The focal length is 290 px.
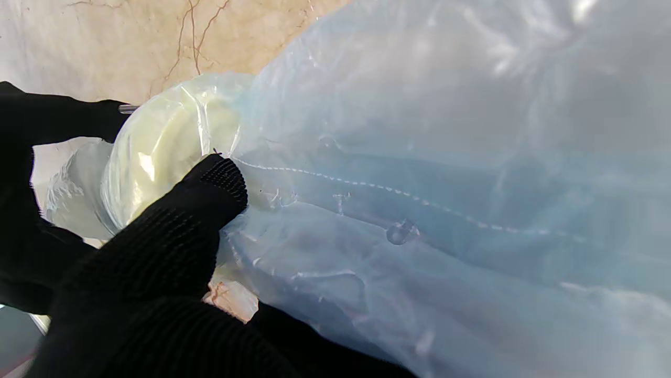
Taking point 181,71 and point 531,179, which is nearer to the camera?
point 531,179

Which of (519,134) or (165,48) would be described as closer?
(519,134)

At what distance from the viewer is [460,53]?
96 millimetres

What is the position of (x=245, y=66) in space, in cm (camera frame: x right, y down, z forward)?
(-4.7, -7.4, 16.1)

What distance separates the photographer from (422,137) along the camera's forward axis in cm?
10.3

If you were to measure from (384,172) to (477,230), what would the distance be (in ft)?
0.121

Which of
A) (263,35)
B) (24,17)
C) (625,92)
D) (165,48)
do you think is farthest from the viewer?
(24,17)

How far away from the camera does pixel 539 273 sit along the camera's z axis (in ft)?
0.292

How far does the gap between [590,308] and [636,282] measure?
15 millimetres

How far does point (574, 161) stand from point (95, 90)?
367 millimetres

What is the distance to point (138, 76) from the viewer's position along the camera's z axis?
22.5 centimetres

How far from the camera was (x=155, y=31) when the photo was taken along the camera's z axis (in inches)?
7.48

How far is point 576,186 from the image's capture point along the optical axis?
0.284 ft

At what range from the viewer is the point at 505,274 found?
9.1 cm

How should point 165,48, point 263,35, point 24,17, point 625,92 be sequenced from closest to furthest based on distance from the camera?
point 625,92 < point 263,35 < point 165,48 < point 24,17

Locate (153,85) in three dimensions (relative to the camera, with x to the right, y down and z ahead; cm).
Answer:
(-13.3, -8.7, 21.8)

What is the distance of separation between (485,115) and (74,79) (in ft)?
1.245

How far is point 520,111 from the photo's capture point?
0.090 meters

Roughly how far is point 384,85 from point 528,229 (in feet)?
0.228

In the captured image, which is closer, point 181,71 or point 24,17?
point 181,71

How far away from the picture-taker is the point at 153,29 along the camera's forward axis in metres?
0.190

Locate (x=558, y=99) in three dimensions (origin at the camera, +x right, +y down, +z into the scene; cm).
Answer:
(6.9, -3.0, 8.5)

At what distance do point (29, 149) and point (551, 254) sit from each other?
224mm
